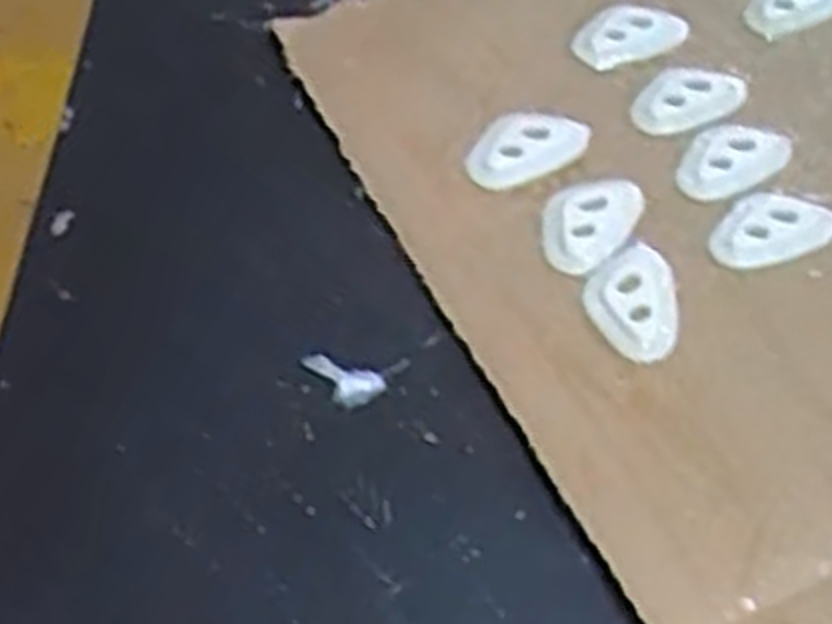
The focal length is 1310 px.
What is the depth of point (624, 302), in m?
0.237
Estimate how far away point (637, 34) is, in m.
0.273
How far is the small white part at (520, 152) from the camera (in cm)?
25.9
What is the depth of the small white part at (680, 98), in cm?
26.8
